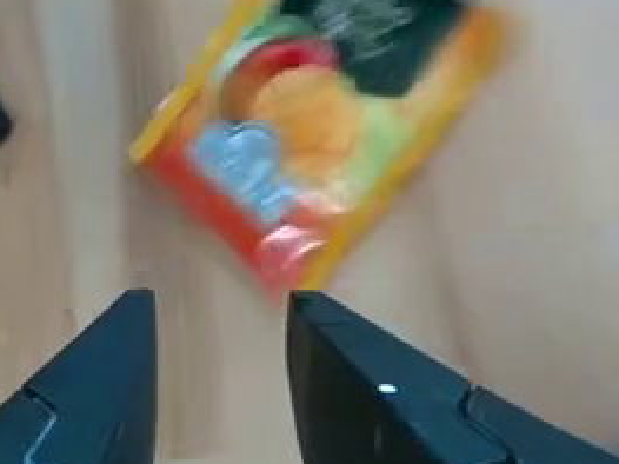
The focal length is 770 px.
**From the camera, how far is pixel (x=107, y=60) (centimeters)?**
About 21.9cm.

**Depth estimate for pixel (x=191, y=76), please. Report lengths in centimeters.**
About 20.0cm.

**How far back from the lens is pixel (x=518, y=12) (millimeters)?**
About 167mm.

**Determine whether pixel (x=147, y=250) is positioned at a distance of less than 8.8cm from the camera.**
No.

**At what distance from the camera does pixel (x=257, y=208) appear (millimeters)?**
About 184mm.

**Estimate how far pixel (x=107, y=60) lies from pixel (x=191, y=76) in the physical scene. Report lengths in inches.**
About 1.4in.

